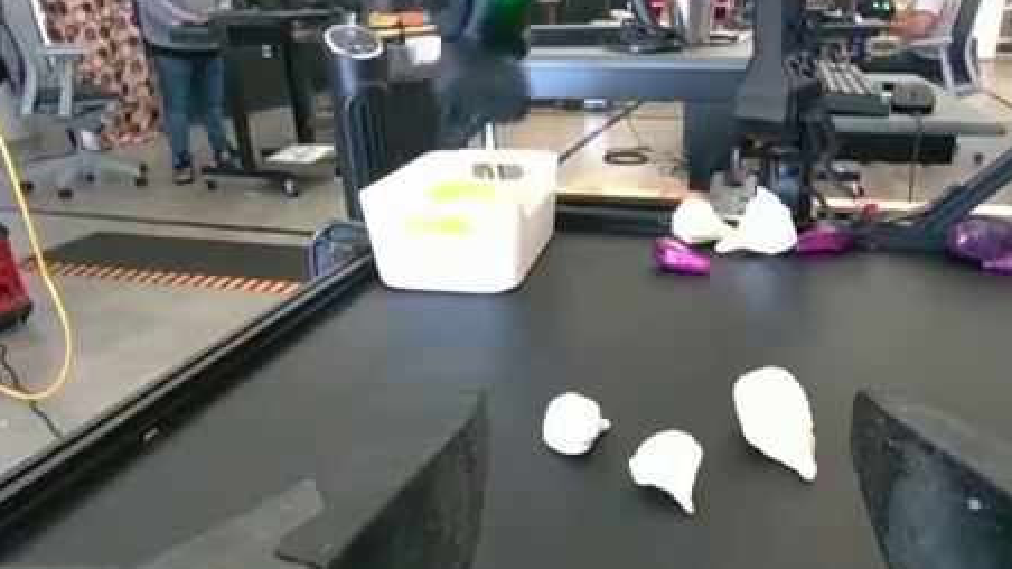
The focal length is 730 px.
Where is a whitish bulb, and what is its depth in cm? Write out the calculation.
Location: (663, 464)
Edges: (640, 446), (695, 477)
Size in pixels = √((695 − 640)² + (477 − 446)²) = 63 px
True size ≈ 3.2 cm
Depth = focal length × true size / size in pixels = 730 × 3.2 / 63 = 37.1 cm
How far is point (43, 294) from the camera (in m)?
2.693
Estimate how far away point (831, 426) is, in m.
0.425
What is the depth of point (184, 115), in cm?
382.7
